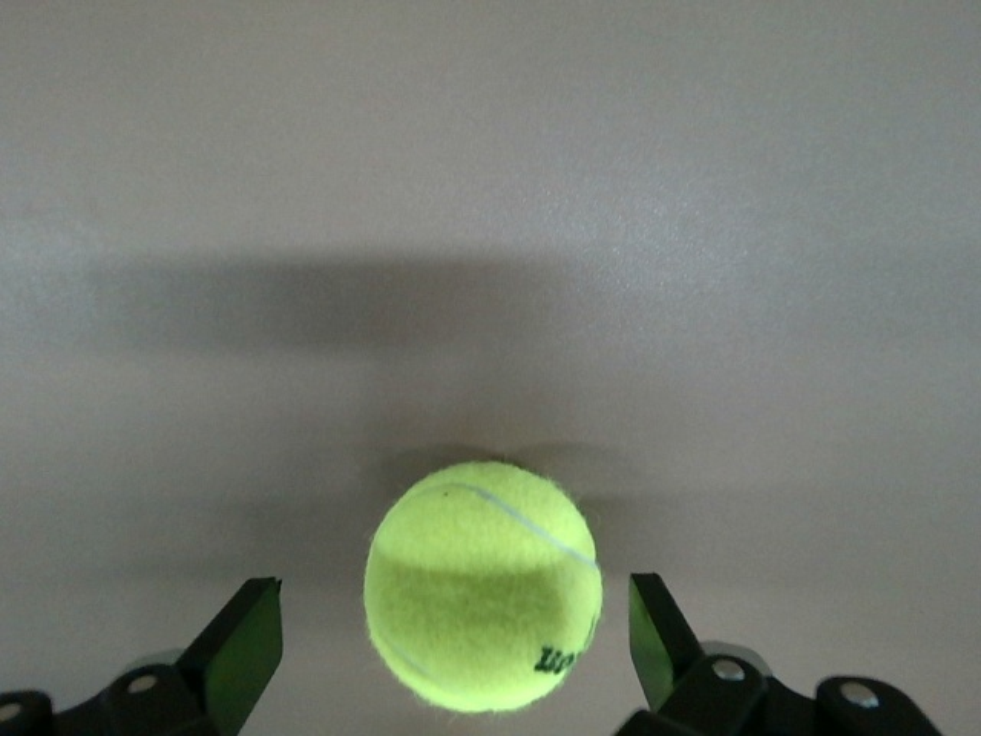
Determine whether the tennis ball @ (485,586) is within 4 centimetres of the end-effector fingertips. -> Yes.
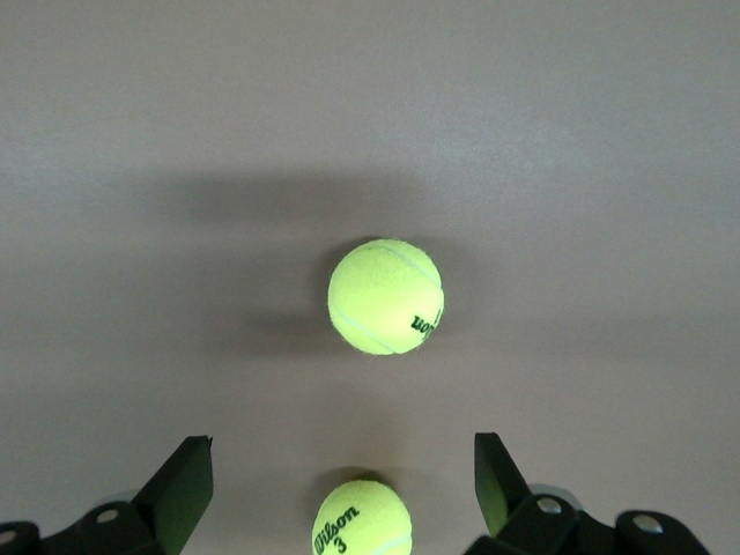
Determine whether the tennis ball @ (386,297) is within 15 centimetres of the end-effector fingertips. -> Yes.
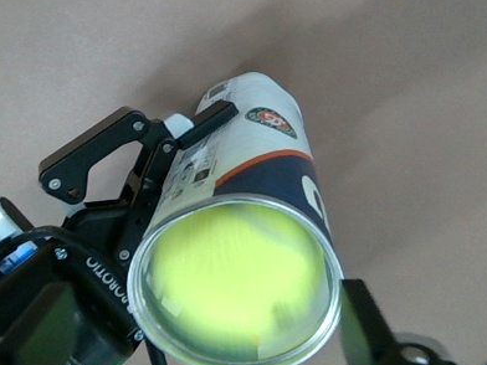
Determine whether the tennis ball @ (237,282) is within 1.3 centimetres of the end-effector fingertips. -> No.
